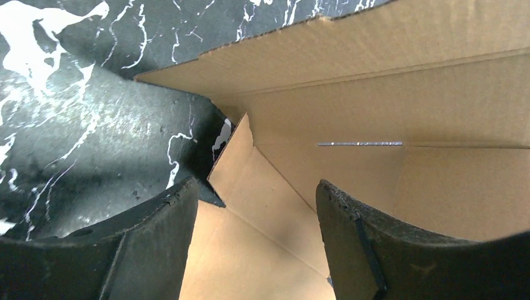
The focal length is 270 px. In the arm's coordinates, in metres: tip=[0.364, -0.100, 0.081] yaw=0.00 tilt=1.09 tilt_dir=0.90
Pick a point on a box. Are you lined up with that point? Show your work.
Box: at (405, 72)
Spot straight below the gripper: (210, 175)
Offset right in the picture ≈ 0.018 m
Offset up in the picture ≈ 0.055 m
Picture right, in the arm's axes = (cos(yaw), sin(yaw)) = (cos(0.00), sin(0.00)) = (1.000, 0.000)
Picture up, in the arm's axes = (-sin(yaw), cos(yaw)) = (0.000, 1.000)
Move = offset right × picture right + offset up × picture up = 0.018 × (1.000, 0.000) + 0.055 × (0.000, 1.000) = (0.018, 0.055) m
Target = tip + move = (0.364, -0.100) + (0.018, 0.055) = (0.382, -0.045) m
Distance to move = √(0.018² + 0.055²) = 0.058 m
Lined up (within 0.02 m)? 0.058 ≥ 0.02, so no
